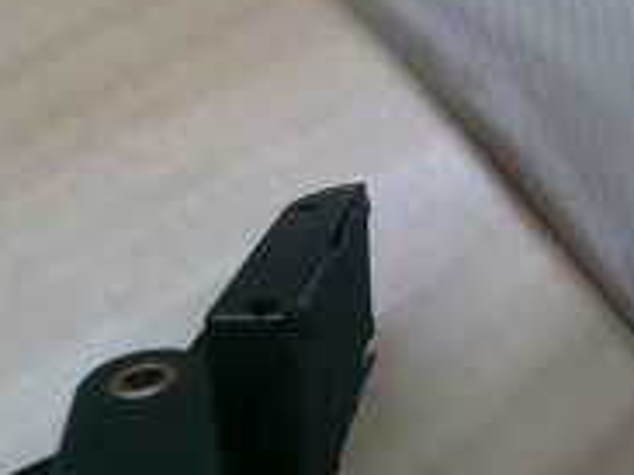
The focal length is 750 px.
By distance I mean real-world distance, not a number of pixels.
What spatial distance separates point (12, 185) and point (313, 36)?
0.185 ft

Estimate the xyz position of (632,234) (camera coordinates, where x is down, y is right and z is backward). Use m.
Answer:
(0.000, 0.052, -0.116)

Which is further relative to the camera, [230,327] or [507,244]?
[507,244]

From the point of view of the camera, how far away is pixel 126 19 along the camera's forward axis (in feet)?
0.487

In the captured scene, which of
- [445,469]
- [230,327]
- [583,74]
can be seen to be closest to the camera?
[230,327]

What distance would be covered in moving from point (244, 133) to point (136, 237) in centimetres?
2.5

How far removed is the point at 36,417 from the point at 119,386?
54mm

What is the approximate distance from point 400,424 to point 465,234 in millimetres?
32

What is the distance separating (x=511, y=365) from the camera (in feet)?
0.366

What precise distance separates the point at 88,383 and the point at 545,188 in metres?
0.079

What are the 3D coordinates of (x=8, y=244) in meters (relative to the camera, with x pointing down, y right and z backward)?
(0.001, -0.047, -0.131)

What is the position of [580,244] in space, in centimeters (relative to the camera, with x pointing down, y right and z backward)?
(0.1, 4.3, -11.7)

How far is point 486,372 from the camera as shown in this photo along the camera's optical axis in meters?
0.112

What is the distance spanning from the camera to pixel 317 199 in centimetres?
9.4

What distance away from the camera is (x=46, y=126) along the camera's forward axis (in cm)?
14.0

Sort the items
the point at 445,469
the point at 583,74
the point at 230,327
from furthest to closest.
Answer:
the point at 583,74 → the point at 445,469 → the point at 230,327

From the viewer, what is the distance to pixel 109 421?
0.067 m

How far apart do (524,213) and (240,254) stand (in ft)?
0.152

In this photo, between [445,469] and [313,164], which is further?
[313,164]

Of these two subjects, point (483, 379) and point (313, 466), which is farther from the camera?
point (483, 379)

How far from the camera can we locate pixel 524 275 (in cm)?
11.7

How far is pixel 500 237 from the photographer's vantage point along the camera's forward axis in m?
0.120

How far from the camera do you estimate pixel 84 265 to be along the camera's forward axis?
0.421 ft
